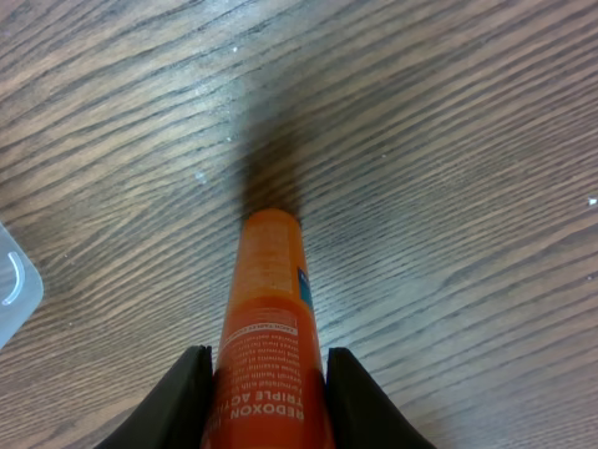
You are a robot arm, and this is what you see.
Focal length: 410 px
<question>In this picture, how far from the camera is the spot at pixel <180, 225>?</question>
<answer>Around 18.0 centimeters.</answer>
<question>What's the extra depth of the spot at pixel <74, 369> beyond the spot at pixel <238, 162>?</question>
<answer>Around 3.9 centimeters deeper.</answer>
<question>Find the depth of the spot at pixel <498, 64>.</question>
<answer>16.0 centimeters or so.</answer>
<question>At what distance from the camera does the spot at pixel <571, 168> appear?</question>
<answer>It's roughly 17.8 centimeters from the lens.</answer>
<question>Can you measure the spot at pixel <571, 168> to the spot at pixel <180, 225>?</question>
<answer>About 16.9 centimeters.</answer>
